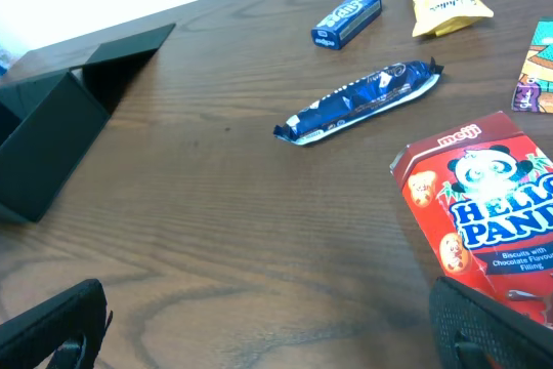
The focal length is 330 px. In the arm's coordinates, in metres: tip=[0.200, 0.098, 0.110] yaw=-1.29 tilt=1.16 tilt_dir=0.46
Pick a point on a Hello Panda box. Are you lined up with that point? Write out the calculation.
Hello Panda box: at (503, 211)
Going straight down, the gripper lands: below the picture
Error right in the picture ≈ 0.096 m
Error up in the picture ≈ 0.061 m
Picture right, in the arm's axes = (cos(yaw), sin(yaw)) = (cos(-1.29), sin(-1.29)) = (0.277, -0.961)
Picture up, in the arm's axes = (-sin(yaw), cos(yaw)) = (0.961, 0.277)
Move = error right · picture right + error up · picture up = 0.096 · (0.277, -0.961) + 0.061 · (0.961, 0.277) = (0.085, -0.075) m
Target = tip + move = (0.200, 0.098) + (0.085, -0.075) = (0.285, 0.023) m
Distance to move = √(0.085² + (-0.075)²) = 0.113 m
Lined up (within 0.02 m)? 0.113 ≥ 0.02, so no
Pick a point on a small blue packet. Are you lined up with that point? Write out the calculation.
Small blue packet: at (398, 83)
Going straight down, the gripper lands: below the picture
Error right in the picture ≈ 0.081 m
Error up in the picture ≈ 0.205 m
Picture right, in the arm's axes = (cos(yaw), sin(yaw)) = (cos(-1.29), sin(-1.29)) = (0.277, -0.961)
Picture up, in the arm's axes = (-sin(yaw), cos(yaw)) = (0.961, 0.277)
Move = error right · picture right + error up · picture up = 0.081 · (0.277, -0.961) + 0.205 · (0.961, 0.277) = (0.219, -0.021) m
Target = tip + move = (0.200, 0.098) + (0.219, -0.021) = (0.419, 0.077) m
Distance to move = √(0.219² + (-0.021)²) = 0.220 m
Lined up (within 0.02 m)? 0.220 ≥ 0.02, so no
